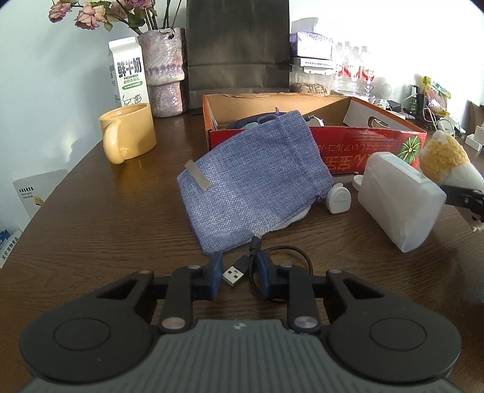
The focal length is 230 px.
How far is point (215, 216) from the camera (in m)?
0.194
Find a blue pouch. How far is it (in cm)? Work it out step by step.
Pixel: (266, 173)
Endpoints: (231, 137), (274, 228)
Size in pixels = √((274 − 231)² + (228 − 137)²) = 101 px
Actual size ≈ 9.5 cm
Depth = focal length × actual size ÷ size in pixels = 230 × 9.5 ÷ 101 = 21.6 cm
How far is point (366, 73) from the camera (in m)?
0.548
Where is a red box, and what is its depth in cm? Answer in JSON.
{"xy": [358, 128], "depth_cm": 22.8}
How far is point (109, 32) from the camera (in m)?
0.447
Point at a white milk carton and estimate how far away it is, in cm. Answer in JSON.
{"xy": [126, 67], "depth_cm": 40.1}
